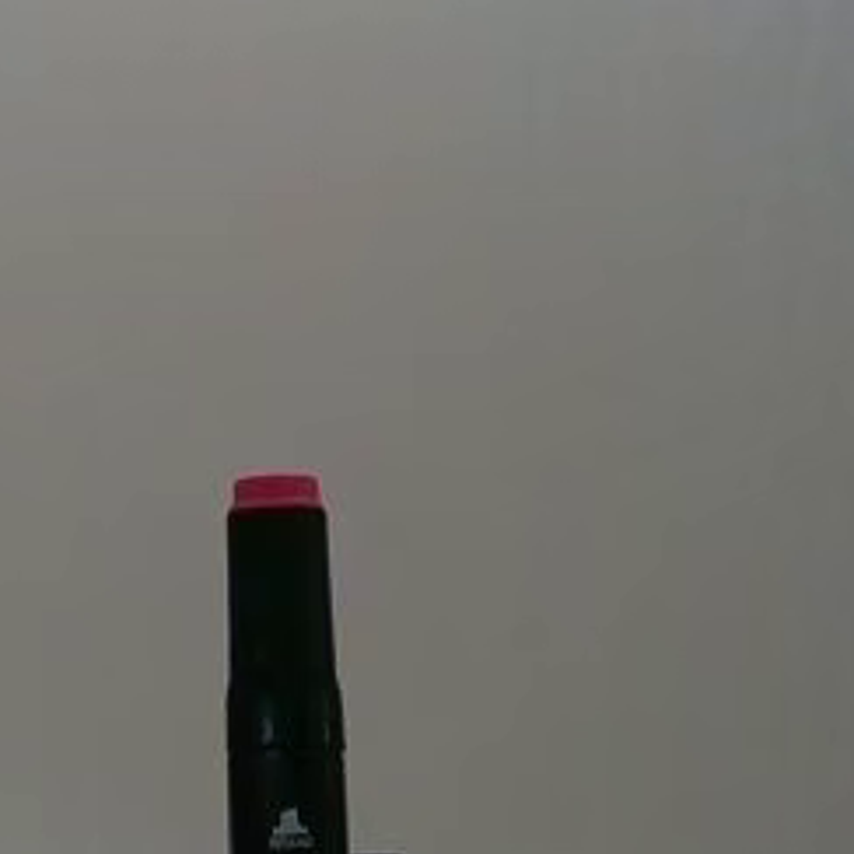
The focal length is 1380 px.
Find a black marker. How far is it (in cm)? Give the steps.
Position in the image: (285, 705)
Opposite edges: (233, 829), (345, 826)
Span in pixels = sqrt((345 - 233)^2 + (829 - 826)^2) = 112 px
Actual span: about 1.2 cm
Distance = focal length * actual span / span in pixels = 1380 * 1.2 / 112 = 14.8 cm
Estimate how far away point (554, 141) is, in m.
0.424
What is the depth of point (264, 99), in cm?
46.7
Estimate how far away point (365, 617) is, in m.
0.436
